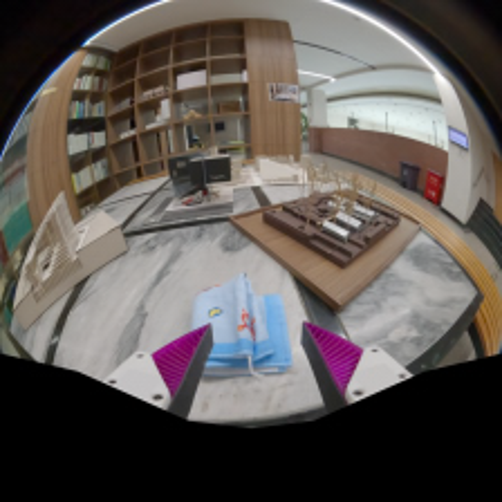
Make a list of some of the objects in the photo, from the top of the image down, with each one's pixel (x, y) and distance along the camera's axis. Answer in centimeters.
- brown architectural model: [339, 218]; 49.6 cm
- wooden board: [337, 285]; 35.2 cm
- blue folded cloth: [274, 310]; 30.1 cm
- blue folded cloth: [240, 319]; 24.6 cm

